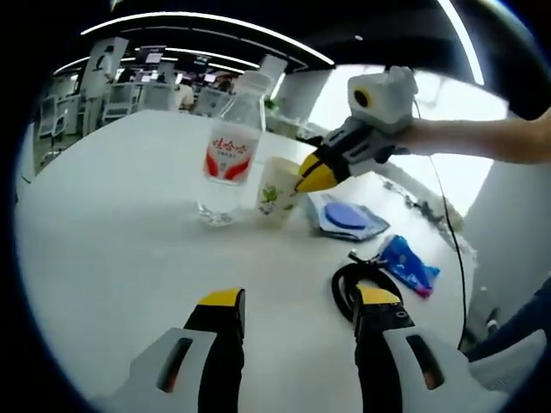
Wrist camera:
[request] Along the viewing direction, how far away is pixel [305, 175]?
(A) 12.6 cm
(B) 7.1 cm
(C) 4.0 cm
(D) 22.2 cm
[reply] D
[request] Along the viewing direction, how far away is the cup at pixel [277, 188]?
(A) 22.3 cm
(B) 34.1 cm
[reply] A
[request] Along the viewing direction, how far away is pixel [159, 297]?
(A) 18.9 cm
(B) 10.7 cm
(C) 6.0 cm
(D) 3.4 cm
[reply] B
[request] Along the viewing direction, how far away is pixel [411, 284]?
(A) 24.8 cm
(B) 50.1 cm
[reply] A
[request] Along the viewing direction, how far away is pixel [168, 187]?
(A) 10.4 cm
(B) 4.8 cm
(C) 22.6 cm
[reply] C
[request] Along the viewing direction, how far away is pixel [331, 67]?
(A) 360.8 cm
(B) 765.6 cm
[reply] A
